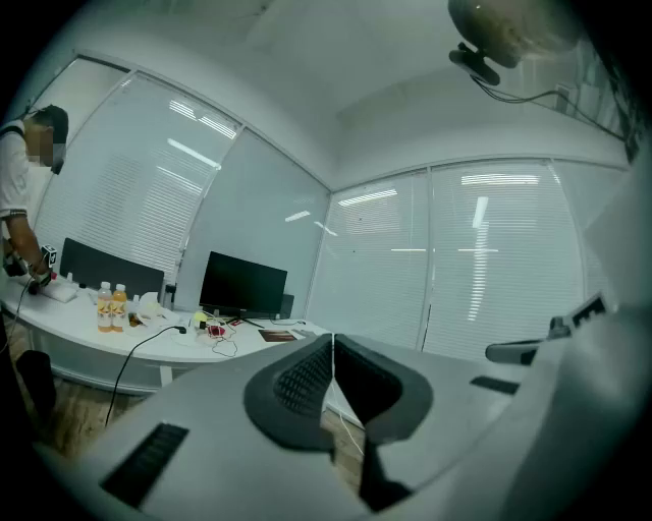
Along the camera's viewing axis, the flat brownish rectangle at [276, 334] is 99.8 cm out.
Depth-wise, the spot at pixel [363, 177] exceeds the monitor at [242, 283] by 61.2 cm.
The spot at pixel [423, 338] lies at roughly 88.3 cm from the camera.
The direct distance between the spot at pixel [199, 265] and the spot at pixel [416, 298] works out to 157.2 cm.
